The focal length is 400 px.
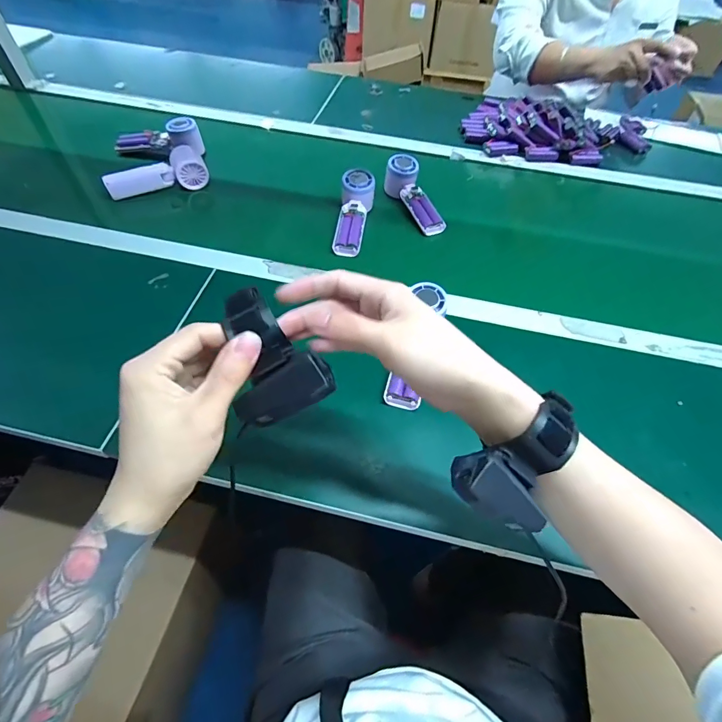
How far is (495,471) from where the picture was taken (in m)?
0.26

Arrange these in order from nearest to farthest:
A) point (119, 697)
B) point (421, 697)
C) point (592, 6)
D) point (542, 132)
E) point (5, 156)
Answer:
point (421, 697) → point (119, 697) → point (542, 132) → point (592, 6) → point (5, 156)

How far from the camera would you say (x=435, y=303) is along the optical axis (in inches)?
19.98

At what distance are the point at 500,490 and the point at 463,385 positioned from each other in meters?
0.07

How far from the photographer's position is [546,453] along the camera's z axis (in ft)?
0.86

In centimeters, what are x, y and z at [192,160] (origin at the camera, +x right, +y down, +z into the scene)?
(-28.9, -34.6, 68.4)

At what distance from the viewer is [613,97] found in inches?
41.30

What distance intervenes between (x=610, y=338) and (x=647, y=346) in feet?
0.17

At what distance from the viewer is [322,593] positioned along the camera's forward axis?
50.3 cm

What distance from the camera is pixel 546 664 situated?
481 mm

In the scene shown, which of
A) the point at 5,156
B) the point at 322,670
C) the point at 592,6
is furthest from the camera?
the point at 5,156

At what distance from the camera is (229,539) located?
2.684ft

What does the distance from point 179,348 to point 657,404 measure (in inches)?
21.71

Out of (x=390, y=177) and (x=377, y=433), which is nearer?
(x=377, y=433)

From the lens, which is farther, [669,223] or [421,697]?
[669,223]

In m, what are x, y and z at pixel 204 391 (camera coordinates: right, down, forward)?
(-0.099, 0.019, 0.251)

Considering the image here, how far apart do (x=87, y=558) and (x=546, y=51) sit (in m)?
1.13

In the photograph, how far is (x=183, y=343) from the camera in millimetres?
262

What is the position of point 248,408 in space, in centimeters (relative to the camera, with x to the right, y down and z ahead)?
(-8.0, 3.4, 28.4)

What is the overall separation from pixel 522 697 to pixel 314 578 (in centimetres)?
27.4

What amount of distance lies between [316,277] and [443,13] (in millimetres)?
2488

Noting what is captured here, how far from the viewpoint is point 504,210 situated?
132.4 cm

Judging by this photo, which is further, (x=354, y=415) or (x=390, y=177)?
(x=390, y=177)
